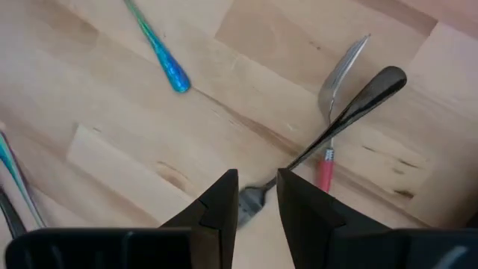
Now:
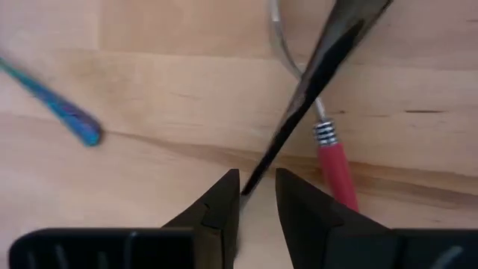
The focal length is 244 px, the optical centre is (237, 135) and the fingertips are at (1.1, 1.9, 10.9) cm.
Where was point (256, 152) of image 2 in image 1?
[288, 139]
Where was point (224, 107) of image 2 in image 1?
[279, 107]
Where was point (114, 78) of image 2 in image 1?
[215, 59]
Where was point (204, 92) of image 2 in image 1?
[270, 94]
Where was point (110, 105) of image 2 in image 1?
[203, 73]
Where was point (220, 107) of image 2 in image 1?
[277, 107]
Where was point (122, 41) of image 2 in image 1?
[233, 41]
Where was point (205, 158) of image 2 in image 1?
[256, 131]
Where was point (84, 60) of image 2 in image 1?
[198, 38]
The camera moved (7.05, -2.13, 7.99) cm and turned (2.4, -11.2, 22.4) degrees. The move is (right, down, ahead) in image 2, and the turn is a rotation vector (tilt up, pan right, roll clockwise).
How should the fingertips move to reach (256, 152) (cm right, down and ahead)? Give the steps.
Same point in image 1: (288, 139)
Lens distortion: small
With the camera's turn undone = (288, 139) rotated by (-2.4, 11.2, -22.4) degrees = (339, 119)
Shift in x = 339 - 256 = 83 px
Pixels from centre = 339 - 237 = 102 px
Depth = (focal length × move right - pixels from centre × move ahead) / shift = (244 × 7.05 - 102 × 7.99) / 83 = (1720.2 - 814.98) / 83 = 905.22 / 83 = 10.9 cm
Right of the camera = (x - centre x) × depth / focal length = (256 - 237) × 10.9 / 244 = 0.8 cm
Down from the camera = (y - centre y) × depth / focal length = (152 - 135) × 10.9 / 244 = 0.8 cm
From the fingertips = (right, down, depth) - fingertips = (0.8, 0.8, 10.9) - (1.1, 1.9, 10.9) = (-0.3, -1.1, 0.0) cm
Is that point where the fingertips would close? maybe
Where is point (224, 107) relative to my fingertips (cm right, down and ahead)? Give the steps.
Same point in image 1: (279, 107)
Lens distortion: small
With the camera's turn undone = (279, 107) rotated by (-2.4, 11.2, -22.4) degrees = (316, 92)
Shift in x = 316 - 224 = 92 px
Pixels from centre = 316 - 237 = 79 px
Depth = (focal length × move right - pixels from centre × move ahead) / shift = (244 × 7.05 - 79 × 7.99) / 92 = (1720.2 - 631.21) / 92 = 1088.99 / 92 = 11.8 cm
Right of the camera = (x - centre x) × depth / focal length = (224 - 237) × 11.8 / 244 = -0.6 cm
Down from the camera = (y - centre y) × depth / focal length = (107 - 135) × 11.8 / 244 = -1.4 cm
From the fingertips = (right, down, depth) - fingertips = (-0.6, -1.4, 11.8) - (1.1, 1.9, 10.9) = (-1.7, -3.3, 0.9) cm
Is that point where the fingertips would close? no
